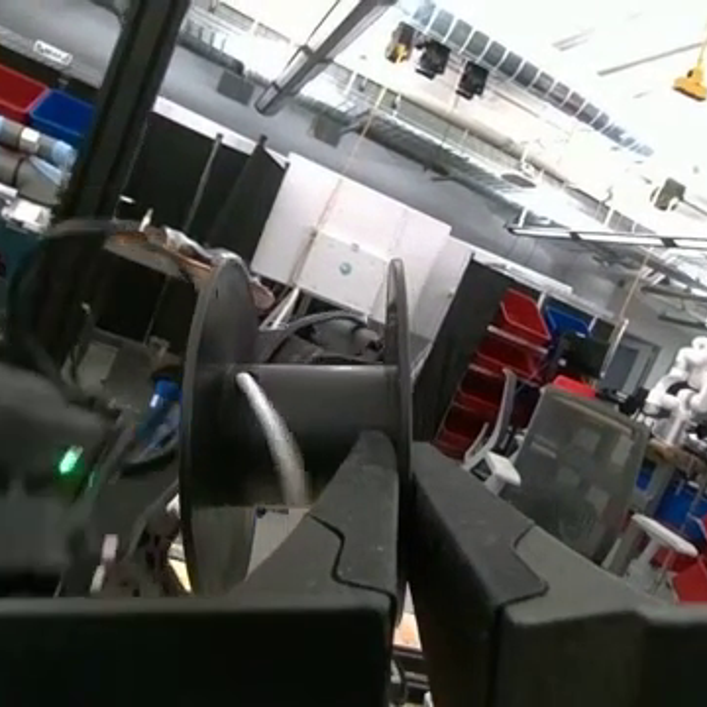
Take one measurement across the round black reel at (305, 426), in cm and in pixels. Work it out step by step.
Real size ≈ 3.8 cm
Endpoints: (181, 426), (411, 426)
Size in the image = 411 - 181 = 230 px
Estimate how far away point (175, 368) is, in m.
3.122
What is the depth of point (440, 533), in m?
0.074
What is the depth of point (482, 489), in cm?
8.2
